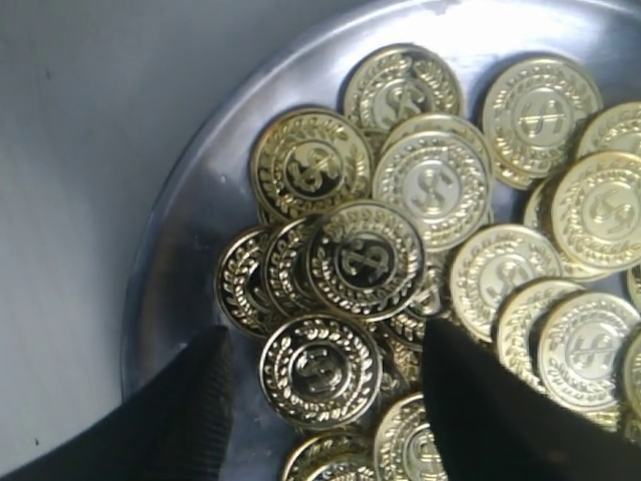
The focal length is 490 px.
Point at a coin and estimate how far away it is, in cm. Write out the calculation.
Position in the image: (366, 256)
Edge pixels: (309, 246), (423, 274)
Size in pixels = sqrt((423 - 309)^2 + (274 - 246)^2) = 117 px
True size ≈ 3.3 cm
Depth = focal length * true size / size in pixels = 490 * 3.3 / 117 = 13.8 cm
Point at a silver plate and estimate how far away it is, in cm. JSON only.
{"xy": [205, 204], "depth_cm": 13.9}
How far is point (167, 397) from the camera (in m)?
0.085
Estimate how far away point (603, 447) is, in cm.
6.6
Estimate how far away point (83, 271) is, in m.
0.145
